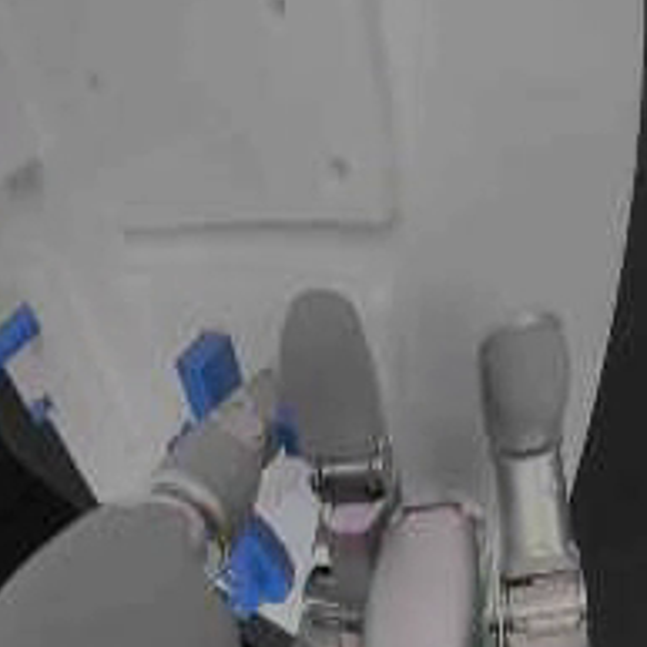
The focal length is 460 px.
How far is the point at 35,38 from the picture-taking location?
0.13 meters

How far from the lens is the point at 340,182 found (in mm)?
97

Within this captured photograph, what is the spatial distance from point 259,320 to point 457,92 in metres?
0.08

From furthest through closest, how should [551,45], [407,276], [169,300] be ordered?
1. [169,300]
2. [407,276]
3. [551,45]

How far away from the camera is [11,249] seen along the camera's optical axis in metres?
0.22

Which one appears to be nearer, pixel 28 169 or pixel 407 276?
pixel 407 276

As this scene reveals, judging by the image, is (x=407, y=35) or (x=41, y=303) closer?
(x=407, y=35)

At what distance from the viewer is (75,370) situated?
23.4 centimetres

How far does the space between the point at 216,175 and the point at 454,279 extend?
60 millimetres

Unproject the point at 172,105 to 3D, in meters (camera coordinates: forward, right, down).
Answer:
(0.112, -0.036, -0.046)

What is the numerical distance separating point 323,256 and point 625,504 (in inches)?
3.78

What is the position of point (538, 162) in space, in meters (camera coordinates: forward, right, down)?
(0.081, 0.039, -0.025)

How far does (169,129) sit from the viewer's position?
11.6cm

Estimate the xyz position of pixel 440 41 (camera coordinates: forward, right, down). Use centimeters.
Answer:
(8.0, 2.1, -4.1)

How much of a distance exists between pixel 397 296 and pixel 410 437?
1.46 inches

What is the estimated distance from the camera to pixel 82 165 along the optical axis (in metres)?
0.15

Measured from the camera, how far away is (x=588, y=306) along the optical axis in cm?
8.7

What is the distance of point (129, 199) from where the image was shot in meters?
0.14

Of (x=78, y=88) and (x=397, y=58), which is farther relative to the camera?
(x=78, y=88)

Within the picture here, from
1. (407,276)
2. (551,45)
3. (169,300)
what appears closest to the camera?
(551,45)

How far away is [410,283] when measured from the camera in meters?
0.11

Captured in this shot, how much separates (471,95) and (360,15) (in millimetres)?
22
